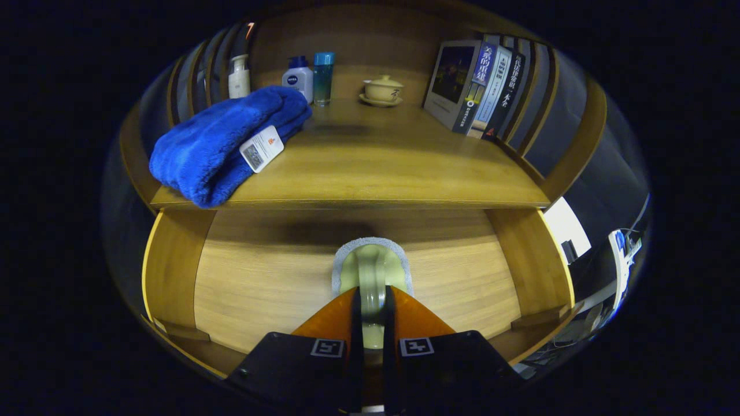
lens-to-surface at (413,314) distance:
0.094m
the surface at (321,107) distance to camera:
0.313m
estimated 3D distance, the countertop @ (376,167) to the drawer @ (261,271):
0.212m
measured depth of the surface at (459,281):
0.246m
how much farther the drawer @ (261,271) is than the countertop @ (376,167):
0.030m
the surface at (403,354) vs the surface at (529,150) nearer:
the surface at (403,354)
